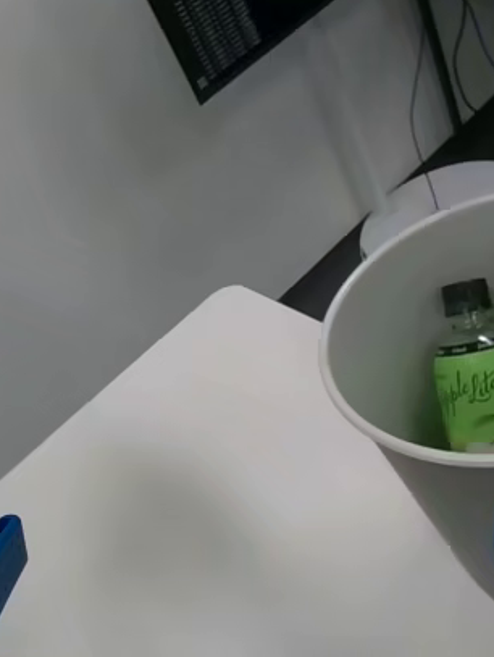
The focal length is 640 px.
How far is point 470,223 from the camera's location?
1.368ft

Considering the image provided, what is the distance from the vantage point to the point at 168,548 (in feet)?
2.031

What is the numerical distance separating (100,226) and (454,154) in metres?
1.352

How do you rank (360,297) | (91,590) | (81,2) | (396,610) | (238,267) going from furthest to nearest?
(238,267) → (81,2) → (91,590) → (396,610) → (360,297)

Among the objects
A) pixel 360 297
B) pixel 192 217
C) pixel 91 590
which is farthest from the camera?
pixel 192 217

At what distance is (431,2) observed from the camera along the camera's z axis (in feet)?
6.926

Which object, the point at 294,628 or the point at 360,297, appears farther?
the point at 294,628

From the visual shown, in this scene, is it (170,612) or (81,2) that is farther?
(81,2)

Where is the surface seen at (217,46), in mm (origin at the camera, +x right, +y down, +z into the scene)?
(-64, -606, 1373)

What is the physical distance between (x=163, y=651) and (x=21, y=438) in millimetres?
1296

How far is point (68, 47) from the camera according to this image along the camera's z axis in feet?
4.974

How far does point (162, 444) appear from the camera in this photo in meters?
0.736

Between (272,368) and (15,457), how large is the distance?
3.985 feet

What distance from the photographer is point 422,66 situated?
217.6 cm

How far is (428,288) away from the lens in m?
0.442

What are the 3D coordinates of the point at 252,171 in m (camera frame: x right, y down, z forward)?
(0.018, -0.468, 1.915)

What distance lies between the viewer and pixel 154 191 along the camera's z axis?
174.4cm

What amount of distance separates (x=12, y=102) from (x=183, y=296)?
0.691 metres

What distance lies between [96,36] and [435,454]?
60.62 inches

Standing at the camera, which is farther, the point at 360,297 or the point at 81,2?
the point at 81,2

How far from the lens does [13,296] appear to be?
5.255 feet

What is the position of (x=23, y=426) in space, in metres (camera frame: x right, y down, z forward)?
(-0.599, 0.265, 1.711)

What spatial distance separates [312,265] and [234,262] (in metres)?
0.324
